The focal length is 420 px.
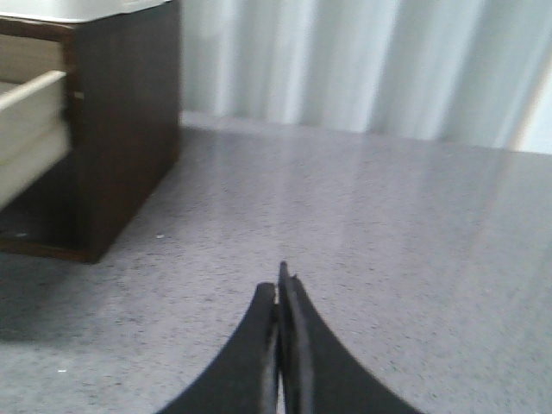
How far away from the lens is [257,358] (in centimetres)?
7.7

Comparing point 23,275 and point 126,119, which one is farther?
point 126,119

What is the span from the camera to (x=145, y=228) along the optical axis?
1.487ft

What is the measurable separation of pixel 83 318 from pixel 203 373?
1.002 feet

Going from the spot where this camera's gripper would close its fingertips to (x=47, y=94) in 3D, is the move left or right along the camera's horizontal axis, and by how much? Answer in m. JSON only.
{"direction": "left", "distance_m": 0.162}

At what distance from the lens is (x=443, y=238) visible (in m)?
0.50

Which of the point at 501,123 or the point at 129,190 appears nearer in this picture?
the point at 129,190

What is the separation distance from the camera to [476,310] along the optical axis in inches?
15.52

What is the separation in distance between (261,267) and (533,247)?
12.88 inches

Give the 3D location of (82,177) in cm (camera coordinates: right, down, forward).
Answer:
(-15.6, -1.6, 35.0)

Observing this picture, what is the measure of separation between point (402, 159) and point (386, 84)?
0.14 meters

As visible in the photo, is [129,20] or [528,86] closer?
[129,20]

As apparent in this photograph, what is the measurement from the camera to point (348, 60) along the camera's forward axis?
725mm

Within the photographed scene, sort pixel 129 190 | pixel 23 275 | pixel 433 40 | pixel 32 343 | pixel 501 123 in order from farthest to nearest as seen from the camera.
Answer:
pixel 501 123, pixel 433 40, pixel 129 190, pixel 23 275, pixel 32 343

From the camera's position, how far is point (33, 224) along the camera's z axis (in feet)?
1.24

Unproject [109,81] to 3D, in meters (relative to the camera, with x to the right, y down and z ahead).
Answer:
(-0.140, -0.099, 0.365)

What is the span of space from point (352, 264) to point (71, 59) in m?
0.31

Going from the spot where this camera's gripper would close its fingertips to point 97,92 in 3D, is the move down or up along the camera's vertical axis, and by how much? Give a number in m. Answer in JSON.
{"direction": "up", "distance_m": 0.117}

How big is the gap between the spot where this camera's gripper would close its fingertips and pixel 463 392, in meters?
0.26

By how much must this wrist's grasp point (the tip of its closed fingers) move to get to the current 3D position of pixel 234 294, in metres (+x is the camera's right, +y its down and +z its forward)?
(-0.038, 0.055, 0.262)

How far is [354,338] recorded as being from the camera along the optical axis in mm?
348

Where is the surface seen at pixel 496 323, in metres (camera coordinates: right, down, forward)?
(0.198, 0.113, 0.381)

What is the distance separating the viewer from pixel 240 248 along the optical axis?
439 mm

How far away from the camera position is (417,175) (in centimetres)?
64.7

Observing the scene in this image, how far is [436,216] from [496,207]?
103 millimetres

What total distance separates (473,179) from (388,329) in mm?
386

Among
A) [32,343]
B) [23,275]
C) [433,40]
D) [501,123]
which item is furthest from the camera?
[501,123]
